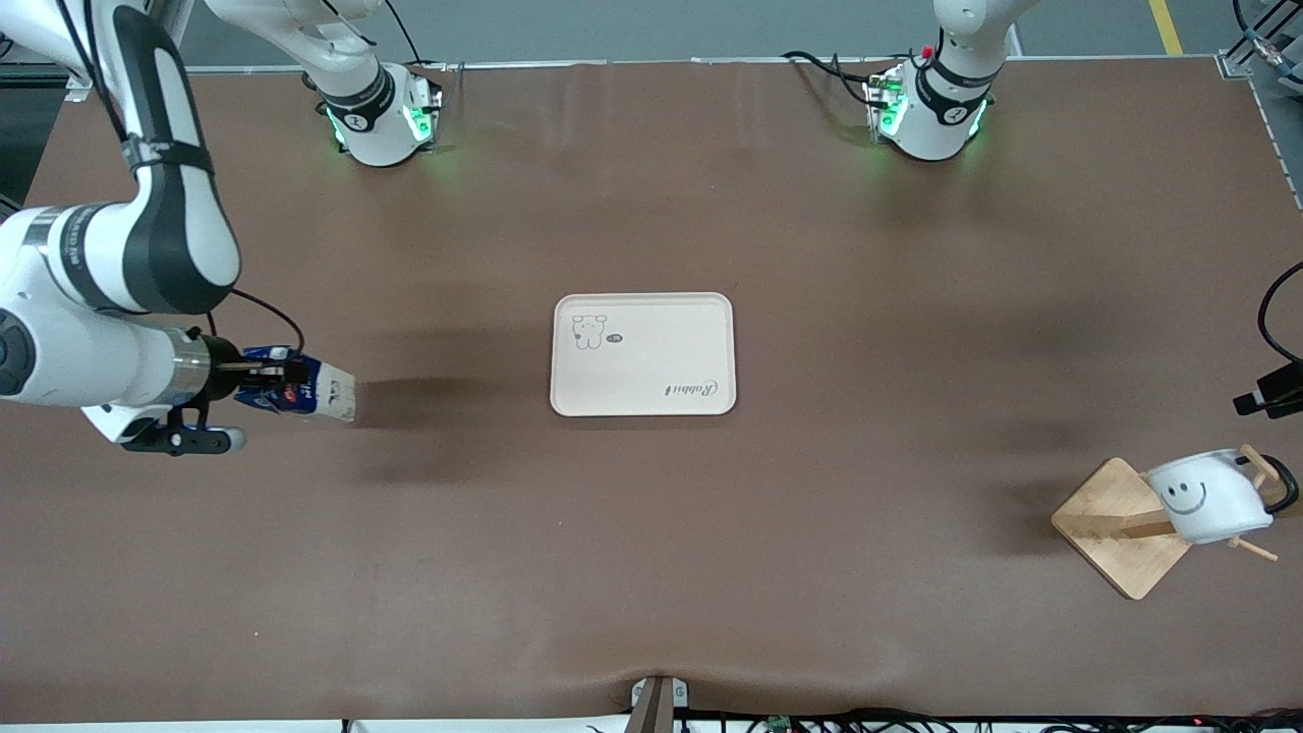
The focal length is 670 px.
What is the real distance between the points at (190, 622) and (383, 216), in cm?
73.0
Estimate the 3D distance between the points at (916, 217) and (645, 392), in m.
0.59
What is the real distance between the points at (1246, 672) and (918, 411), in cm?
55.9
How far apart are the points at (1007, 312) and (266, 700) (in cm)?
131.2
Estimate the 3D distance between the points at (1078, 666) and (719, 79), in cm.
116.4
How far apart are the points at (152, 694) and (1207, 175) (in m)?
1.97
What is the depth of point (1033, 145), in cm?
127.8
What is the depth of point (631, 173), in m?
1.25
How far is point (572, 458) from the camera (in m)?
1.08
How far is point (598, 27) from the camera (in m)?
2.44
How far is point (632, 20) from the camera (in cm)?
245.1
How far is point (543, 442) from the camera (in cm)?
109.0
